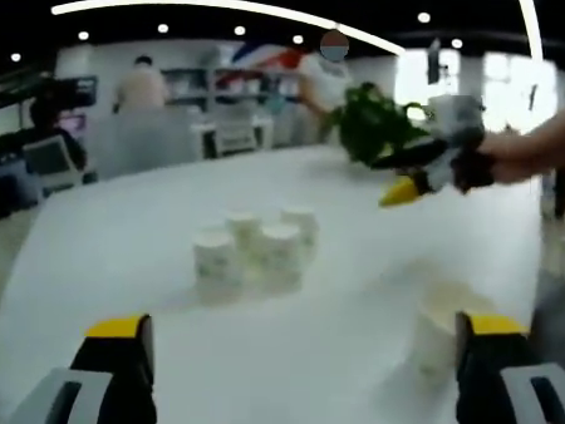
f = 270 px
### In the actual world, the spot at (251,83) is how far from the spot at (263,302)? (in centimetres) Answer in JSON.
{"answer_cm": 553.2}

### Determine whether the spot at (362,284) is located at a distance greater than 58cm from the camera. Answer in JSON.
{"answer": false}

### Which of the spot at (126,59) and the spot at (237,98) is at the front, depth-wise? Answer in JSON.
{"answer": "spot at (126,59)"}

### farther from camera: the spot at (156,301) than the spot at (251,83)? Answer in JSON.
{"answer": false}

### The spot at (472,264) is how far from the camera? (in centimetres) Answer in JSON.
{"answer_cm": 38.0}

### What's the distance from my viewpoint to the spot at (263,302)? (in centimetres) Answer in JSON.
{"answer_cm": 33.3}

